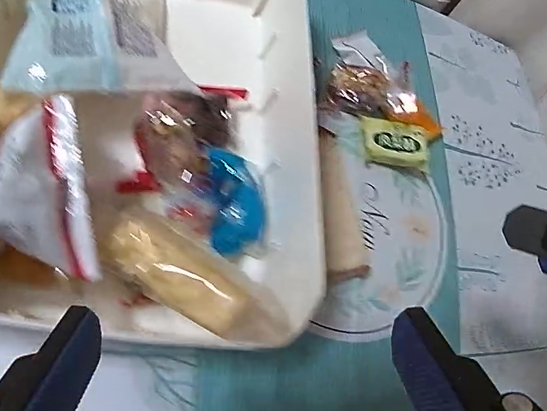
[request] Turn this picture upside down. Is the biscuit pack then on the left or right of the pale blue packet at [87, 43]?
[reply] Left
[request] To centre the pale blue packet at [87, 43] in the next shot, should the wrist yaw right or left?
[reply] Left
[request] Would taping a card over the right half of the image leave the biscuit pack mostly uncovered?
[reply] Yes
